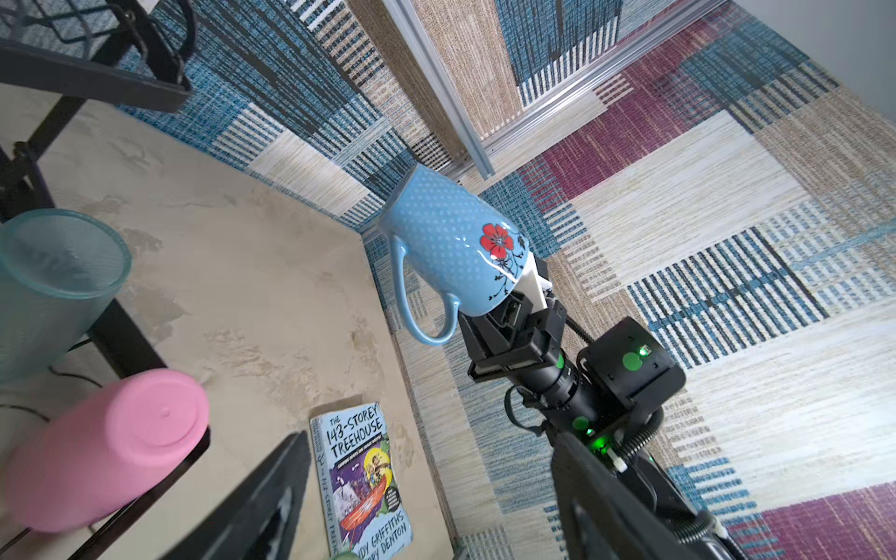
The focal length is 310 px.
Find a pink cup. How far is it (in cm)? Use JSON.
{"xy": [113, 446], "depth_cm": 18.3}
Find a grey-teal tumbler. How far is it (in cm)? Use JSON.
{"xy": [63, 253], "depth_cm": 18.9}
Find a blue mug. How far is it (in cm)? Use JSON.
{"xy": [465, 248], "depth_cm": 22.3}
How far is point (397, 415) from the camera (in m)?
0.634
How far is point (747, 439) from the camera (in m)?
0.496
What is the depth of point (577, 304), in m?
0.640
